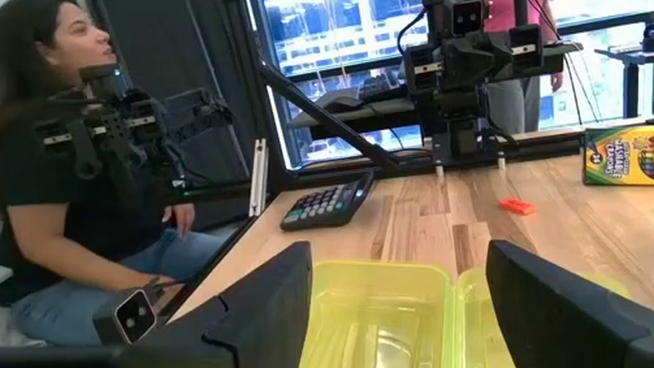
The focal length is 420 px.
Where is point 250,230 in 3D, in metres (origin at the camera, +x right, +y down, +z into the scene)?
(-0.119, 0.074, 0.678)

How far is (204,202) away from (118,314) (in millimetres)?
490

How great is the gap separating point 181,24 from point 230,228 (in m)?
2.406

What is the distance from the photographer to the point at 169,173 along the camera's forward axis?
891 mm

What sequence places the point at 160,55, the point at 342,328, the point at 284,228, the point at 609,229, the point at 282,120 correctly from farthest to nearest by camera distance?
the point at 160,55 → the point at 282,120 → the point at 284,228 → the point at 609,229 → the point at 342,328

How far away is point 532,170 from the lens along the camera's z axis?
66.7 cm

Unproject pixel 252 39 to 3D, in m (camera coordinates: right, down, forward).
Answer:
(-0.127, -0.251, 0.747)

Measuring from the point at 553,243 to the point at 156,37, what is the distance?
2.737m

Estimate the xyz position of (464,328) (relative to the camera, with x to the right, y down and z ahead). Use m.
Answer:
(0.120, 0.125, 0.354)

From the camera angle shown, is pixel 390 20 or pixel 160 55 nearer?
pixel 160 55

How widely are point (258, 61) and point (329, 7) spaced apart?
9.229 feet

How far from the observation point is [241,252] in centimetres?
60.5

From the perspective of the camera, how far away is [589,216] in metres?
0.487

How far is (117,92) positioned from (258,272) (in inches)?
28.91

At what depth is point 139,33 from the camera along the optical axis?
262.2cm

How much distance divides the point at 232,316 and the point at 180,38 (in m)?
2.967

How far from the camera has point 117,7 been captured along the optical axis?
2560 millimetres

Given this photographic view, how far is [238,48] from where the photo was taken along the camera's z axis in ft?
2.481

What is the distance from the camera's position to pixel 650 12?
284.1 centimetres

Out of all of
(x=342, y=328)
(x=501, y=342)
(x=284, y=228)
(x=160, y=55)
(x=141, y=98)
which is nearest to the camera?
(x=501, y=342)

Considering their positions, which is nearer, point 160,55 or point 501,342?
point 501,342

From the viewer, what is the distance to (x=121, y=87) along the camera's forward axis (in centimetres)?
73.0

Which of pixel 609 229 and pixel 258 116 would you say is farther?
pixel 258 116
